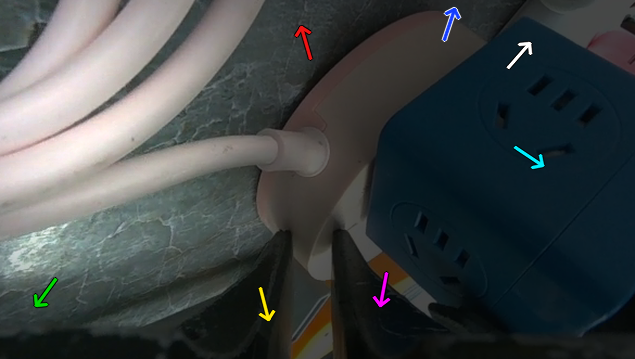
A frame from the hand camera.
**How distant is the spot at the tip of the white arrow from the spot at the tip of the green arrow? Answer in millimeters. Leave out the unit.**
137

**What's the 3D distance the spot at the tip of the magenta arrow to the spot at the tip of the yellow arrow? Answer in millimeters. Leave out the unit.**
20

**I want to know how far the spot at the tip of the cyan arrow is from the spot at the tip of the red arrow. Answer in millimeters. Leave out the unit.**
64

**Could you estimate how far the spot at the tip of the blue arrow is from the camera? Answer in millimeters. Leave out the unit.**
171

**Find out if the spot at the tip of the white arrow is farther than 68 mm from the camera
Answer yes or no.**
Yes.

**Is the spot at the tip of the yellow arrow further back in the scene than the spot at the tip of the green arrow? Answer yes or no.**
No.

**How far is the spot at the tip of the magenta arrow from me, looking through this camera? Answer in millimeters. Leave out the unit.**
85

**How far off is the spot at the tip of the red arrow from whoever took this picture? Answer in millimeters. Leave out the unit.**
115

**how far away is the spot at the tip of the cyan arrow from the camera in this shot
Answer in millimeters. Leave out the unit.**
100

